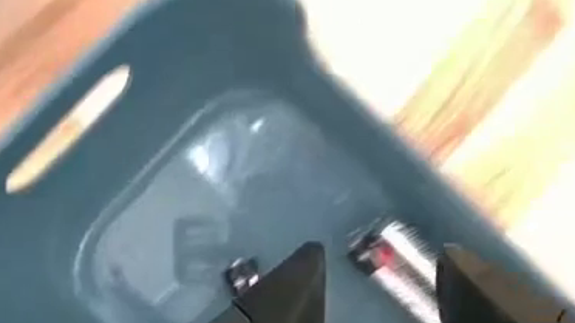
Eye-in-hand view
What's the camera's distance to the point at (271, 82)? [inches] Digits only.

8.3

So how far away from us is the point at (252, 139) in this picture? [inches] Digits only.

8.4

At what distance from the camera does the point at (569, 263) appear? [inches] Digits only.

8.6

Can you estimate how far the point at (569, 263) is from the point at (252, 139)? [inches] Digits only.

6.1

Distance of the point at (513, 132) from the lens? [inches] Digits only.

8.7

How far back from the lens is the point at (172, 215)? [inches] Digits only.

8.3

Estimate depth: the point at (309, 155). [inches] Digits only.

8.4

